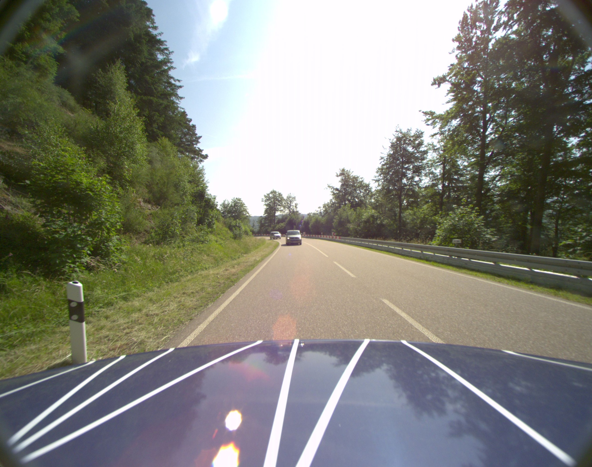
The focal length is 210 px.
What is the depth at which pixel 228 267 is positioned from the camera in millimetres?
10650

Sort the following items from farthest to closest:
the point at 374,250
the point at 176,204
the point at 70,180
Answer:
the point at 374,250, the point at 176,204, the point at 70,180

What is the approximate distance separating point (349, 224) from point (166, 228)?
2916 centimetres

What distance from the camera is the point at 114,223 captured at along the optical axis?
601cm

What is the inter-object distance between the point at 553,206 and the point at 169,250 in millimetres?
44280

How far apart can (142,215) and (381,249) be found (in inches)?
587

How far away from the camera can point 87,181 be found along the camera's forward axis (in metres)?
6.28

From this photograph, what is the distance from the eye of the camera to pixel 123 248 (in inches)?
274

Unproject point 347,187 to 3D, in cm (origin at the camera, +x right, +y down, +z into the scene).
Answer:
(1331, -1296, 5530)

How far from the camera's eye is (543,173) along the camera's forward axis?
16.7m

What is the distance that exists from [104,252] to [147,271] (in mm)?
1300

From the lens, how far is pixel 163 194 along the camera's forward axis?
13.0m

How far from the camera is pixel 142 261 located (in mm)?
7413

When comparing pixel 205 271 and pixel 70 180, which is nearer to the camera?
pixel 70 180

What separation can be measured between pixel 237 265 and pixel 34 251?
21.2 ft

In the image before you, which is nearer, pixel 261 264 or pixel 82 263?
pixel 82 263

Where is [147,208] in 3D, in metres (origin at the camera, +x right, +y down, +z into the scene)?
(-8.33, -1.52, 11.59)

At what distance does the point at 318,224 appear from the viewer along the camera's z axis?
5063cm

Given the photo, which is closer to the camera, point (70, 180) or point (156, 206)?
point (70, 180)

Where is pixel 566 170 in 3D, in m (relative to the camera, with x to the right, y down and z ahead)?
(19.48, -4.73, 15.03)

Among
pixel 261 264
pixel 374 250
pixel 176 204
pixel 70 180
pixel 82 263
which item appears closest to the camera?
pixel 82 263

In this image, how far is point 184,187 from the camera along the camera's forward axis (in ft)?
50.7

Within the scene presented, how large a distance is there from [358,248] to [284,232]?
2214 inches
